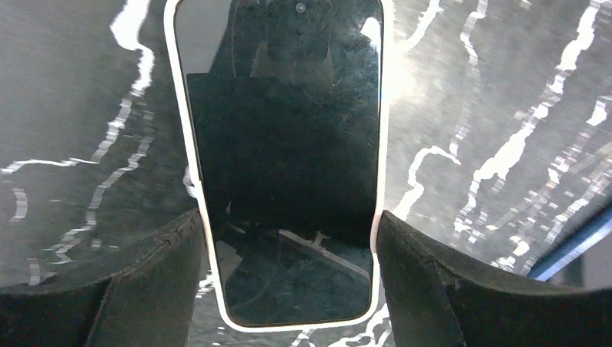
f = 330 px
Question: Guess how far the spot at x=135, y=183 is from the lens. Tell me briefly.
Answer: Roughly 13.6 centimeters from the viewpoint.

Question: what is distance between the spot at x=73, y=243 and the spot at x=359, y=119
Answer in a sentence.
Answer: That's roughly 13.2 centimeters.

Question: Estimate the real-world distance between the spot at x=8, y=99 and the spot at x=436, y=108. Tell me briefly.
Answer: 16.8 centimeters

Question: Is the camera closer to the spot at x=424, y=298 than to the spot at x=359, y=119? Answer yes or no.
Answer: Yes

